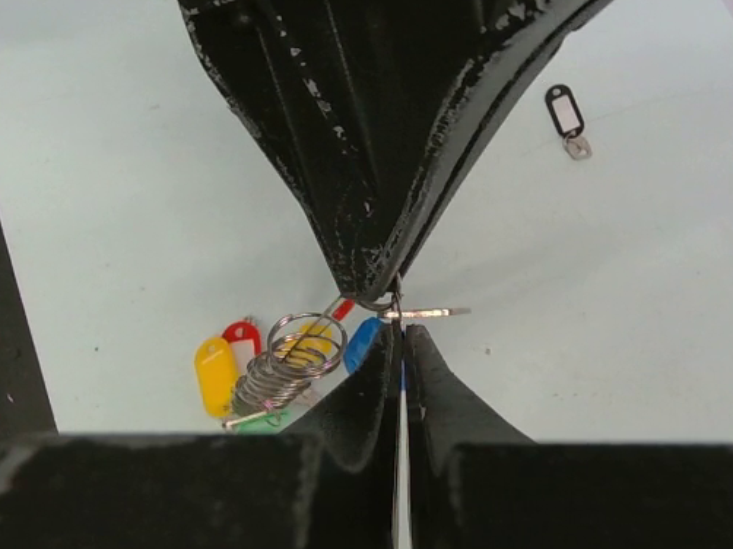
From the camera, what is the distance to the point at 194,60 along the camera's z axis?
1.264 ft

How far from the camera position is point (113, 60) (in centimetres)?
36.9

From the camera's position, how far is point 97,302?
323 millimetres

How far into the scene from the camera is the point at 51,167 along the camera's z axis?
339mm

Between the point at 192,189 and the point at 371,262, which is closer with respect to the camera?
the point at 371,262

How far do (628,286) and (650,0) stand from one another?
318 millimetres

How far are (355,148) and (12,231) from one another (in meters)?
0.28

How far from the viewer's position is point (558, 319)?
0.40m

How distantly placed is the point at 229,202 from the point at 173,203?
3.3 centimetres

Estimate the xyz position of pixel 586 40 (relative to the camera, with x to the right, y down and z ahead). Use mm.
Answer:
(200, -214, 503)

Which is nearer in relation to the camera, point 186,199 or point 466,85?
point 466,85

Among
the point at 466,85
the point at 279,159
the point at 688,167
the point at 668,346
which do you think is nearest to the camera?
the point at 466,85

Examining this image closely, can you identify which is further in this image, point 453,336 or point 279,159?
point 453,336

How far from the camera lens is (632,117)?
490mm

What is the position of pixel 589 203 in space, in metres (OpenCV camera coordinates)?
(0.178, -0.057, 0.445)

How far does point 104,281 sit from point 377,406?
0.918 ft

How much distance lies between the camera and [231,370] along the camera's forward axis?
325mm

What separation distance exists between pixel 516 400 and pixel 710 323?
0.646 feet

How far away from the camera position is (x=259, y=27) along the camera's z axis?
120 millimetres

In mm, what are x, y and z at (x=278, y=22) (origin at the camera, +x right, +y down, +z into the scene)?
(-17, -48, 108)

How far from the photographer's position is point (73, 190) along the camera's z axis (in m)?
0.34

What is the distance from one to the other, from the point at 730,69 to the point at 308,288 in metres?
0.50

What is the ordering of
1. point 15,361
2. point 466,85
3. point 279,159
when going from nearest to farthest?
1. point 466,85
2. point 279,159
3. point 15,361
